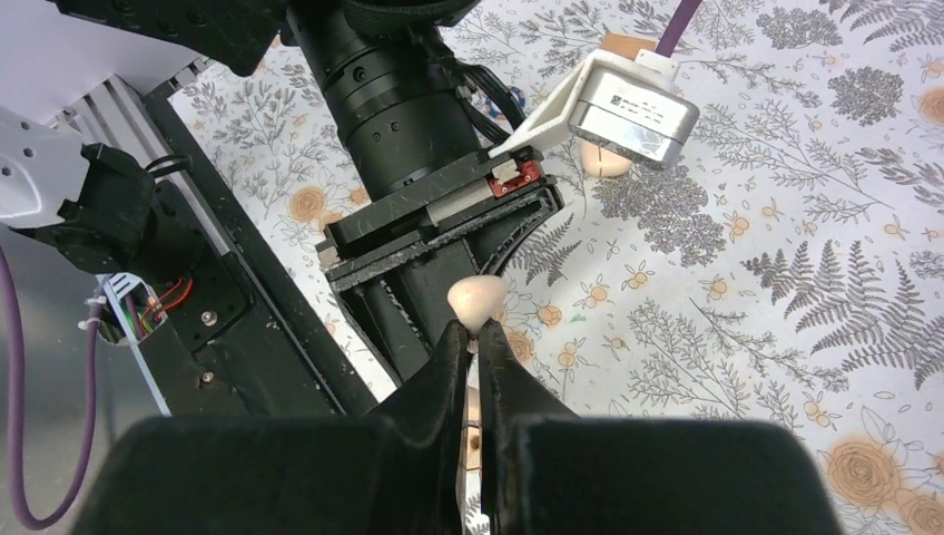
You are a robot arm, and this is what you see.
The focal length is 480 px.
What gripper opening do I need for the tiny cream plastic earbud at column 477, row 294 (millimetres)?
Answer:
15 mm
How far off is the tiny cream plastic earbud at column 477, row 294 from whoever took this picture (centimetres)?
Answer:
14 cm
